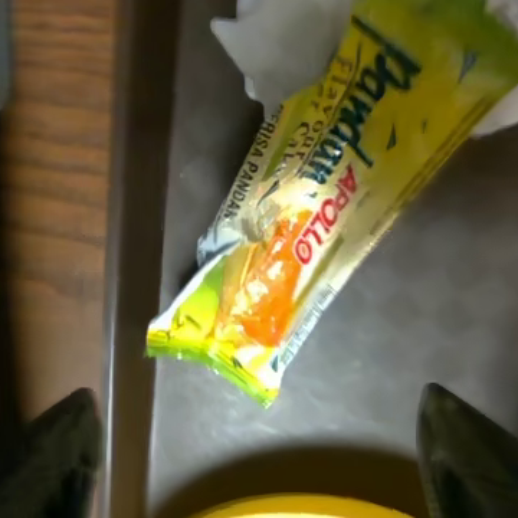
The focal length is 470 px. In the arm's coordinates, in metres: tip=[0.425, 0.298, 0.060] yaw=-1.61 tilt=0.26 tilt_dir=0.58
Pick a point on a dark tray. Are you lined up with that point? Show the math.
Dark tray: pixel (471, 317)
Where the gripper would land: (275, 338)
Gap right in the image ≈ 0.062 m
Gap up in the image ≈ 0.003 m
Image right, in the arm's axes = (cos(yaw), sin(yaw)) = (cos(-1.61), sin(-1.61)) = (-0.039, -0.999)
Image up, in the arm's axes = (-sin(yaw), cos(yaw)) = (0.999, -0.039)
Move = gap right × image right + gap up × image up = 0.062 × (-0.039, -0.999) + 0.003 × (0.999, -0.039) = (0.001, -0.062) m
Goal = tip + move = (0.425, 0.298) + (0.001, -0.062) = (0.426, 0.236) m
Distance to move = √(0.001² + (-0.062)²) = 0.062 m
Lined up (within 0.02 m)? 0.062 ≥ 0.02, so no
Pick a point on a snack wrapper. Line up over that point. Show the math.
Snack wrapper: pixel (312, 216)
Where the gripper would land: (275, 338)
Gap right in the image ≈ 0.011 m
Gap up in the image ≈ 0.038 m
Image right, in the arm's axes = (cos(yaw), sin(yaw)) = (cos(-1.61), sin(-1.61)) = (-0.039, -0.999)
Image up, in the arm's axes = (-sin(yaw), cos(yaw)) = (0.999, -0.039)
Move = gap right × image right + gap up × image up = 0.011 × (-0.039, -0.999) + 0.038 × (0.999, -0.039) = (0.038, -0.012) m
Goal = tip + move = (0.425, 0.298) + (0.038, -0.012) = (0.463, 0.286) m
Distance to move = √(0.038² + (-0.012)²) = 0.040 m
Lined up to begin with (within 0.02 m)? 0.040 ≥ 0.02, so no
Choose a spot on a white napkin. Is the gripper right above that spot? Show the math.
White napkin: pixel (268, 36)
Where the gripper would land: (275, 338)
Gap right in the image ≈ -0.002 m
Gap up in the image ≈ 0.083 m
Image right, in the arm's axes = (cos(yaw), sin(yaw)) = (cos(-1.61), sin(-1.61)) = (-0.039, -0.999)
Image up, in the arm's axes = (-sin(yaw), cos(yaw)) = (0.999, -0.039)
Move = gap right × image right + gap up × image up = -0.002 × (-0.039, -0.999) + 0.083 × (0.999, -0.039) = (0.083, -0.001) m
Goal = tip + move = (0.425, 0.298) + (0.083, -0.001) = (0.508, 0.297) m
Distance to move = √(0.083² + (-0.001)²) = 0.083 m
Lined up (within 0.02 m)? 0.083 ≥ 0.02, so no
